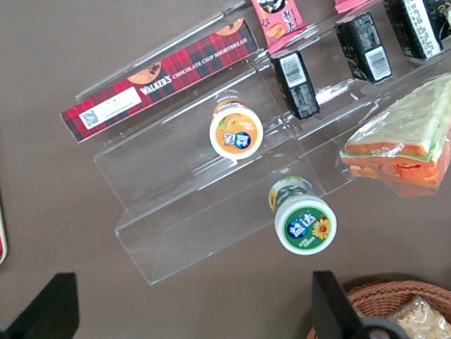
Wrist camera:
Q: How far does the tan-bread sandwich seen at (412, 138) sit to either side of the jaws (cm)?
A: 16.7 cm to the right
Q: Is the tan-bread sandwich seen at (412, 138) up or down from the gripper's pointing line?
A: up
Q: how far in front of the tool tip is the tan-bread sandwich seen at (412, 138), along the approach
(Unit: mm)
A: 187 mm
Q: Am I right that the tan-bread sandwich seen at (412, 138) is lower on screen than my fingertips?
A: no
